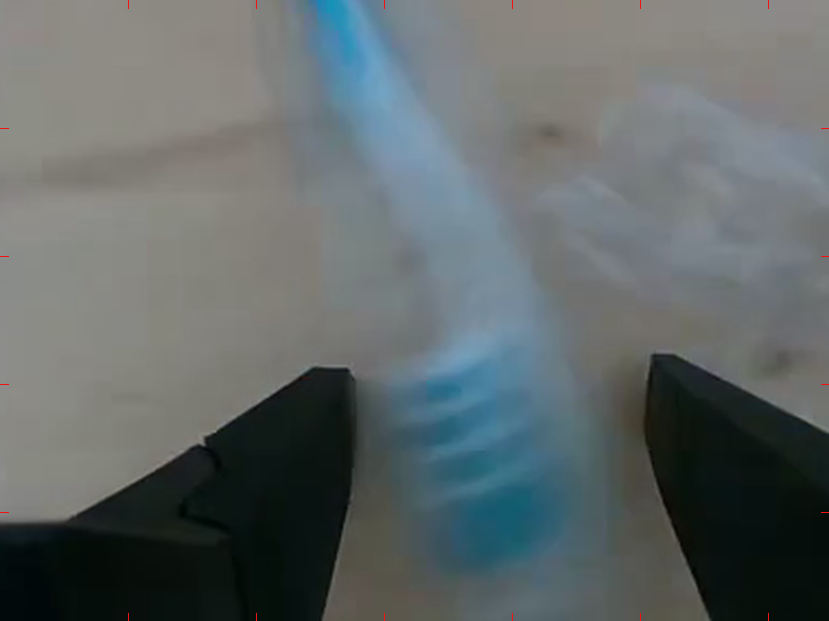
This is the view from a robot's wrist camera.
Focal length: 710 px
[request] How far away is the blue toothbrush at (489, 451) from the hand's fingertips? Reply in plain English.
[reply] The blue toothbrush at (489, 451) sits 11 millimeters from the gripper's fingertips.
